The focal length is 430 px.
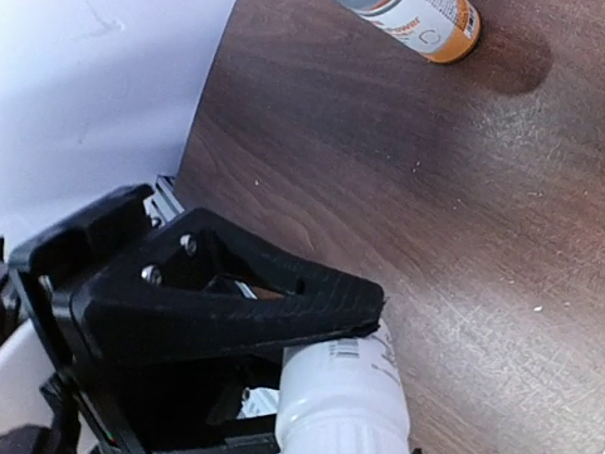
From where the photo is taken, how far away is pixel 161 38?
1.814ft

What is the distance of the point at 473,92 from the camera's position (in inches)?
10.43

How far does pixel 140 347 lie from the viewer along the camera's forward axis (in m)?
0.105

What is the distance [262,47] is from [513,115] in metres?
0.319

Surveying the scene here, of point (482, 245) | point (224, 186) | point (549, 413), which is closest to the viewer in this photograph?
point (549, 413)

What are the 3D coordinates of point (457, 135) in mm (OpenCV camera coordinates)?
(105, -64, 274)

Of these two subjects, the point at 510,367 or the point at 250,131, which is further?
the point at 250,131

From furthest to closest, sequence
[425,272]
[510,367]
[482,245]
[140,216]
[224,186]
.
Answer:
[224,186], [425,272], [482,245], [510,367], [140,216]

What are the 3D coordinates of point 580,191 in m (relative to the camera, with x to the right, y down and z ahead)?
(0.159, -0.022, 0.208)

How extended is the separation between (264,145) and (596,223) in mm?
330

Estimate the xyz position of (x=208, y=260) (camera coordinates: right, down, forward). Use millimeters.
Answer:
(-31, 11, 140)

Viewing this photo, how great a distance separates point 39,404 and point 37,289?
0.037 m

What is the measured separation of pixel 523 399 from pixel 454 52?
0.764 feet

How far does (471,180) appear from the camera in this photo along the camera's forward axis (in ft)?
0.870

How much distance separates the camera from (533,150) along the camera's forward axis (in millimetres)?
232

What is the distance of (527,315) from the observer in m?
0.229

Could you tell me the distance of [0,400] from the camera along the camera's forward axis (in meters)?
0.095

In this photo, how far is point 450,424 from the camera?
0.858ft

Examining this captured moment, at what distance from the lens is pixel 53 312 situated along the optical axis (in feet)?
0.339

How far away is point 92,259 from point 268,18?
42.7 centimetres

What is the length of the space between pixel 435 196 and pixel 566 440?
185mm

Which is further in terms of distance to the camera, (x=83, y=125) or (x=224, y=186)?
(x=83, y=125)
